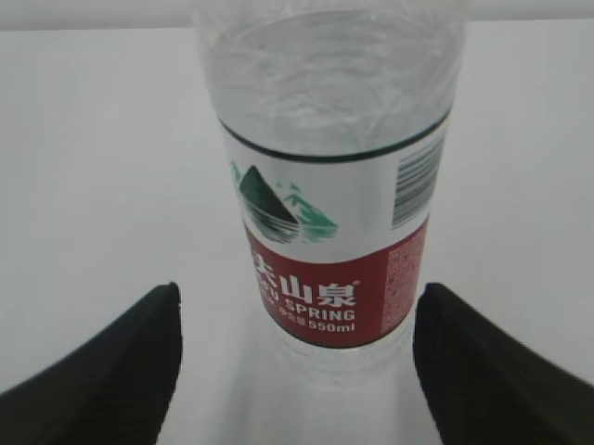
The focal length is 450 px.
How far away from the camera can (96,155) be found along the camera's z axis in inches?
12.57

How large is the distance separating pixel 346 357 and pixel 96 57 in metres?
0.375

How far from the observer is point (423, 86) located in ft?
1.127

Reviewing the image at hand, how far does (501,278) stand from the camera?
0.732 ft

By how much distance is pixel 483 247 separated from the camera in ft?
0.778

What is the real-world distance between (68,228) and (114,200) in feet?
0.100

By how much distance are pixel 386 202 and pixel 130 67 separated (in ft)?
1.170

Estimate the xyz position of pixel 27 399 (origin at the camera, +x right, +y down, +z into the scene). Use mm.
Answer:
(-42, 30, 71)

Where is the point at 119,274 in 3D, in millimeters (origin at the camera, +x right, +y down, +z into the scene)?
(-96, 37, 244)

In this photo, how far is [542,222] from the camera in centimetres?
24.5

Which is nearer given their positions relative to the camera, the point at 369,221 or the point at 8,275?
the point at 369,221

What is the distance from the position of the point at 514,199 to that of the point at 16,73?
1.389ft

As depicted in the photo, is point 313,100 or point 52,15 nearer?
point 313,100

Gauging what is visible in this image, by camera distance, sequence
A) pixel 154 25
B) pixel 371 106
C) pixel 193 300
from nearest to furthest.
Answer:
pixel 371 106, pixel 193 300, pixel 154 25

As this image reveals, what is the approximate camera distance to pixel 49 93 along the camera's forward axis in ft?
1.259

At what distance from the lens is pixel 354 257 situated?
129mm

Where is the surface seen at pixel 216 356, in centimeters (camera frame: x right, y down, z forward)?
(-3.7, 6.8, 20.7)

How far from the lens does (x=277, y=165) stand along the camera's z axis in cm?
10.9

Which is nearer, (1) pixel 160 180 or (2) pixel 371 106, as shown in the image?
(2) pixel 371 106

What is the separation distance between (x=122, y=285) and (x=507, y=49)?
33.9 cm

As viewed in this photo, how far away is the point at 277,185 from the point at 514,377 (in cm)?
6.6

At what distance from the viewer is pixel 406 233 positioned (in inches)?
5.17

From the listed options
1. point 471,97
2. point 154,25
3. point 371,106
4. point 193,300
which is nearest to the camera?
point 371,106
